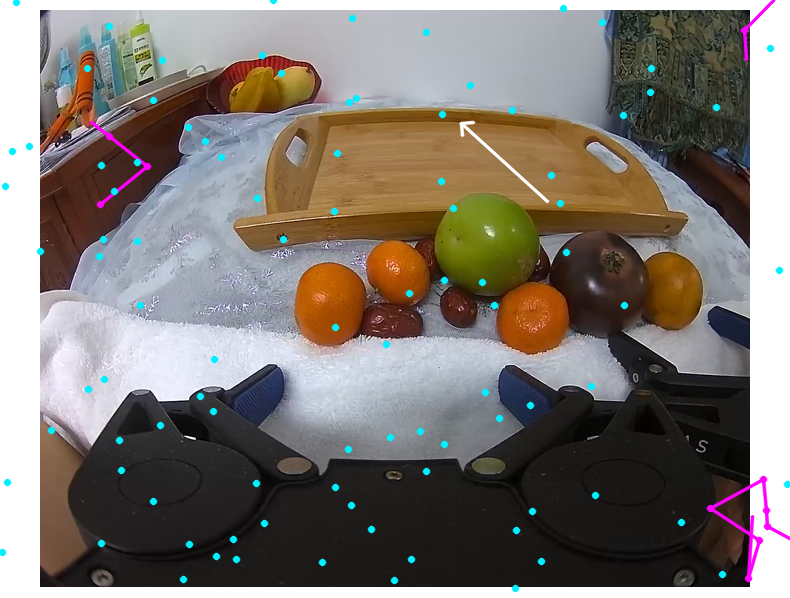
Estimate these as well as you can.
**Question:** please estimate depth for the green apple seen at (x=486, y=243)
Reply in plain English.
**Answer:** The camera sees the green apple seen at (x=486, y=243) at a depth of 162 millimeters.

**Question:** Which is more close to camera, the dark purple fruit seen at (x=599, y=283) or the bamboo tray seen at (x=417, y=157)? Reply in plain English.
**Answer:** Between the dark purple fruit seen at (x=599, y=283) and the bamboo tray seen at (x=417, y=157), the one closer to the camera is the dark purple fruit.

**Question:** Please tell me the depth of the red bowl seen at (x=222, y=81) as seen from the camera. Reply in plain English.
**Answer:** The red bowl seen at (x=222, y=81) has a depth from the camera of 481 millimeters.

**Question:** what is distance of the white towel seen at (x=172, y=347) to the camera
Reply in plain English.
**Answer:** In this image, the depth of the white towel seen at (x=172, y=347) is roughly 158 millimeters.

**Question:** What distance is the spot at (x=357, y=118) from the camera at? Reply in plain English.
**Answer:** The distance from the camera to the spot at (x=357, y=118) comes out to 381 millimeters.

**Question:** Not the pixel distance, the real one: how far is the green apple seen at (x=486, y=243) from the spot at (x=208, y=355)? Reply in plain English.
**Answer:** The direct distance between the green apple seen at (x=486, y=243) and the spot at (x=208, y=355) works out to 157 millimeters.

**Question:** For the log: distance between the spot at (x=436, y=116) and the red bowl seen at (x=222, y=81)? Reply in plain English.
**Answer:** The distance separating the spot at (x=436, y=116) and the red bowl seen at (x=222, y=81) is roughly 434 millimeters.

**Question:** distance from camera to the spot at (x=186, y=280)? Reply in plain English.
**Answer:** The estimated depth of the spot at (x=186, y=280) from the camera is 205 millimeters.

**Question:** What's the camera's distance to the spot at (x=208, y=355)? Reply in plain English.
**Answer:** The distance from the camera to the spot at (x=208, y=355) comes out to 155 millimeters.

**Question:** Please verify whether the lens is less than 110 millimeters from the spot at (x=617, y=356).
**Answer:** No.

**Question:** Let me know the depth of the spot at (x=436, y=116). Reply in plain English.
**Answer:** The picture puts the spot at (x=436, y=116) at a depth of 384 millimeters.

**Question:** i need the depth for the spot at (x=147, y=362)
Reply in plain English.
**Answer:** Along the camera's viewing axis, the spot at (x=147, y=362) is 149 millimeters out.

